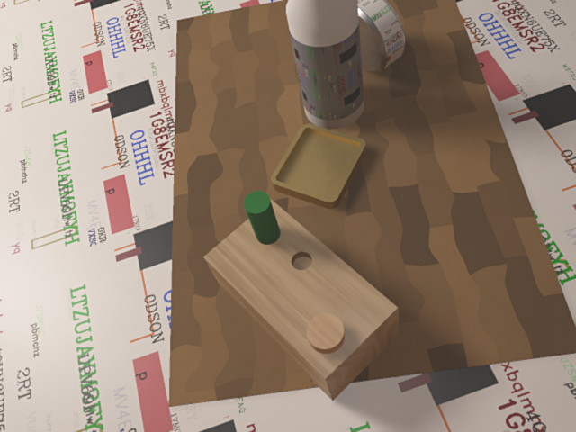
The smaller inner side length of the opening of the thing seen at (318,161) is 2.6 in.
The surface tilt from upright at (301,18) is 27°.
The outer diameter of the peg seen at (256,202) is 0.9 in.
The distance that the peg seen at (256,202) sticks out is 2.0 in.
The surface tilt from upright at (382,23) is 48°.
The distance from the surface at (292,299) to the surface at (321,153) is 7.8 in.
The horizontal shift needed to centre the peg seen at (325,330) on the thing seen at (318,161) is 8.2 in.
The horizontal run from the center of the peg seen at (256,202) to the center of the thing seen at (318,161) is 4.6 in.
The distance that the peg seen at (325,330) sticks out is 0.4 in.
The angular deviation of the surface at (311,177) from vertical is 90°.
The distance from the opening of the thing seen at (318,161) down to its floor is 0.3 in.
